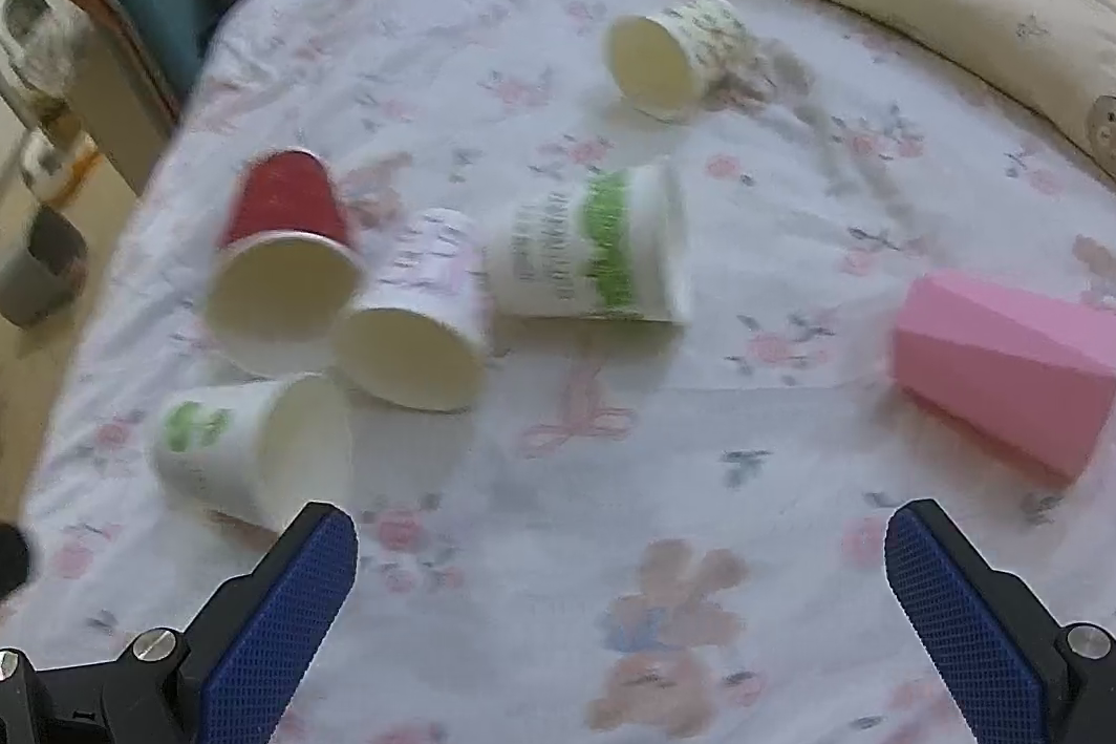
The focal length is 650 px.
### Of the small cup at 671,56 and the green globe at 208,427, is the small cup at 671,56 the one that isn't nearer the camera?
Yes

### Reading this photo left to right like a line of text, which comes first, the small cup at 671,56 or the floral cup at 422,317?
The floral cup

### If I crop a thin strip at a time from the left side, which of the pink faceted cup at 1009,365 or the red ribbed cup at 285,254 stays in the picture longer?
The pink faceted cup

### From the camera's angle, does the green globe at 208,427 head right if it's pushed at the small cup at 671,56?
Yes

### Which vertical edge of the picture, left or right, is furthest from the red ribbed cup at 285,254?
Right

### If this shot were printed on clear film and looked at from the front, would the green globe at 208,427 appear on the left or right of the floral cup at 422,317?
Left

